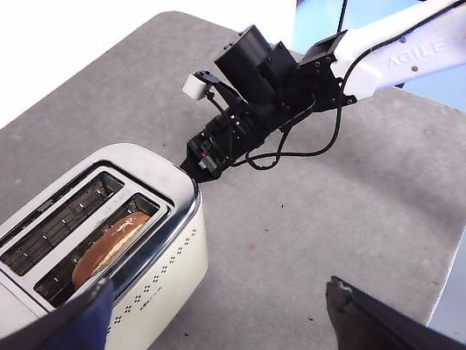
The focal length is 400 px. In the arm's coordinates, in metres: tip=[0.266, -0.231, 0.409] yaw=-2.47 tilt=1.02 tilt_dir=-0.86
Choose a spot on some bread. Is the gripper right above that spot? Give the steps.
Bread: pixel (100, 254)
Where the gripper would land: below the picture
Gap right in the picture ≈ -0.131 m
Gap up in the picture ≈ 0.147 m
Picture right, in the arm's axes = (cos(yaw), sin(yaw)) = (cos(-2.47), sin(-2.47)) = (-0.783, -0.622)
Picture up, in the arm's axes = (-sin(yaw), cos(yaw)) = (0.622, -0.783)
Move = gap right * picture right + gap up * picture up = -0.131 * (-0.783, -0.622) + 0.147 * (0.622, -0.783) = (0.194, -0.034) m
Target = tip + move = (0.266, -0.231) + (0.194, -0.034) = (0.460, -0.265) m
Length of the move = sqrt(0.194^2 + (-0.034)^2) = 0.197 m
Lined up (within 0.02 m)? 0.197 >= 0.02, so no
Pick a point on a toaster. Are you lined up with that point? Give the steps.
Toaster: pixel (14, 278)
Where the gripper would land: below the picture
Gap right in the picture ≈ -0.208 m
Gap up in the picture ≈ 0.124 m
Picture right, in the arm's axes = (cos(yaw), sin(yaw)) = (cos(-2.47), sin(-2.47)) = (-0.783, -0.622)
Picture up, in the arm's axes = (-sin(yaw), cos(yaw)) = (0.622, -0.783)
Move = gap right * picture right + gap up * picture up = -0.208 * (-0.783, -0.622) + 0.124 * (0.622, -0.783) = (0.240, 0.032) m
Target = tip + move = (0.266, -0.231) + (0.240, 0.032) = (0.506, -0.199) m
Length of the move = sqrt(0.240^2 + 0.032^2) = 0.242 m
Lined up (within 0.02 m)? 0.242 >= 0.02, so no
